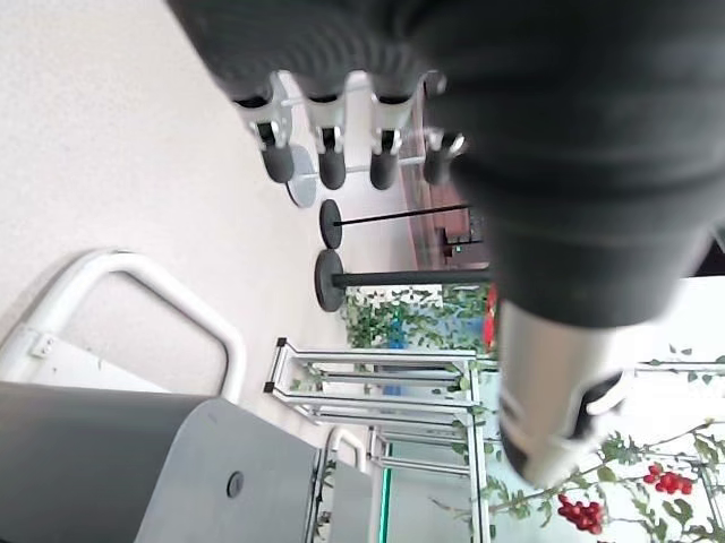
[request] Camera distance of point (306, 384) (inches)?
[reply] roughly 54.4 in
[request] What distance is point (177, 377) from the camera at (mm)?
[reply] roughly 786 mm
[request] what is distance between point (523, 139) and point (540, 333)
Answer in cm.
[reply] roughly 3.5 cm
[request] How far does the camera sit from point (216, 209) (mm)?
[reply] roughly 1010 mm
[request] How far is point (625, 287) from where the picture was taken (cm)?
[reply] roughly 5.8 cm
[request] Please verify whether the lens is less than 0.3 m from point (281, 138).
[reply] yes
